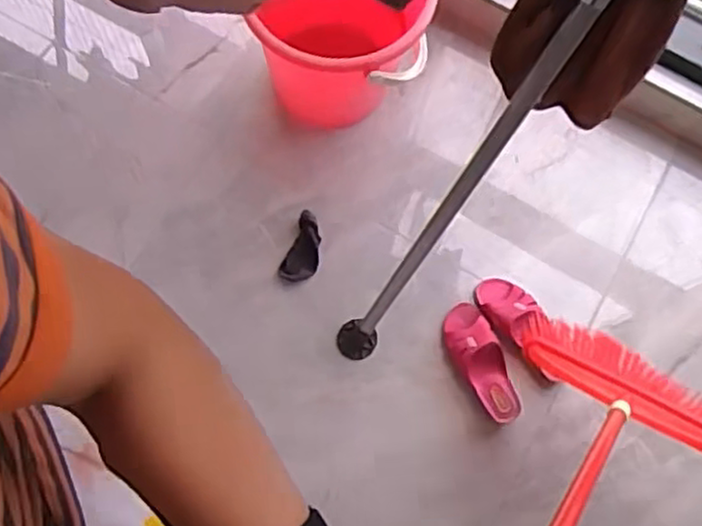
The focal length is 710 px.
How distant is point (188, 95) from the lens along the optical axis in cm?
154.4

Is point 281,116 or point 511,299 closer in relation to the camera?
point 511,299

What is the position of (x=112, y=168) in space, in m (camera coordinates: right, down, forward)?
(-0.484, -0.192, 1.447)

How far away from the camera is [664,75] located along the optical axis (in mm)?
1528

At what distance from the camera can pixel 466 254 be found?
2.02 metres

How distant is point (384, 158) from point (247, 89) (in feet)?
1.08

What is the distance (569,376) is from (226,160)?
0.81 metres

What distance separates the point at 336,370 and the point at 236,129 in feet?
1.80

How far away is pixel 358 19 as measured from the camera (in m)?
1.67

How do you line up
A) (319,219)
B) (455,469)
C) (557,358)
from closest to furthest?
(557,358)
(455,469)
(319,219)

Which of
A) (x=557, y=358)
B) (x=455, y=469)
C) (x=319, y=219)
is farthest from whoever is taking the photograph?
(x=319, y=219)

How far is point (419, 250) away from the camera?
1.12 metres

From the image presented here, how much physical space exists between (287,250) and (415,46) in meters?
0.45

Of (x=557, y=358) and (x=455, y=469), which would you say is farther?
(x=455, y=469)

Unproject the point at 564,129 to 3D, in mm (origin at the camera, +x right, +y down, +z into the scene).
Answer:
(463, -291, 1568)

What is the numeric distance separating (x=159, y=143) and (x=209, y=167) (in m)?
0.12

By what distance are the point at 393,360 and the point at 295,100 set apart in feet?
1.98

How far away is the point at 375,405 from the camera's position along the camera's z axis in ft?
4.36

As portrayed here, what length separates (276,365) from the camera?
1340mm

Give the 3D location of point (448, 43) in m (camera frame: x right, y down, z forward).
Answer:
(0.230, -0.522, 1.712)

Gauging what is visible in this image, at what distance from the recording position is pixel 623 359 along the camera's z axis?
1138 mm

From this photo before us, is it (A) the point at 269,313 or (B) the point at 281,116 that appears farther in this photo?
(B) the point at 281,116

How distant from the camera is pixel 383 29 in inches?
65.85
